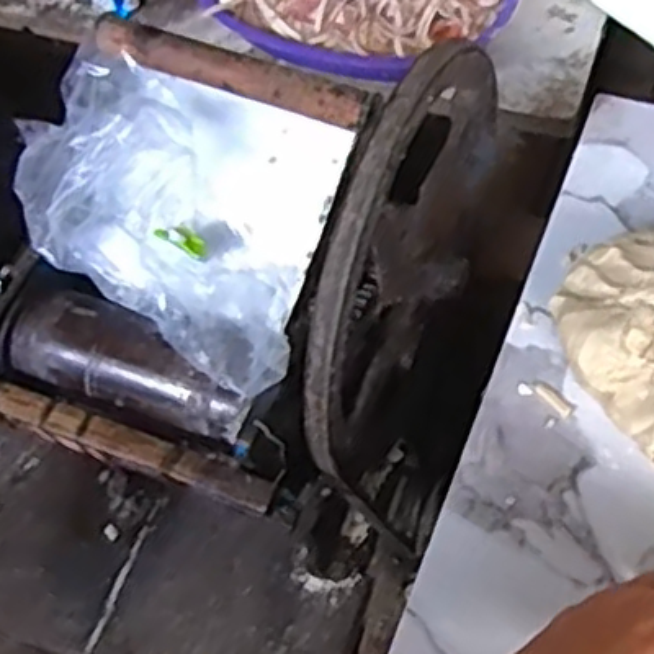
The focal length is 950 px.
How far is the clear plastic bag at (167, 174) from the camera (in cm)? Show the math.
Edges: (17, 123), (286, 319)
Real size: about 18.4 cm
Apparent size = sqrt((286 - 17)^2 + (319 - 123)^2) = 333 px
Depth = focal length * real size / apparent size = 950 * 18.4 / 333 = 52.5 cm
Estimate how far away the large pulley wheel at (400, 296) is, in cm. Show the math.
Edges: (453, 39), (360, 513)
Real size: about 28.5 cm
Apparent size = sqrt((453 - 360)^2 + (513 - 39)^2) = 483 px
Depth = focal length * real size / apparent size = 950 * 28.5 / 483 = 56.1 cm
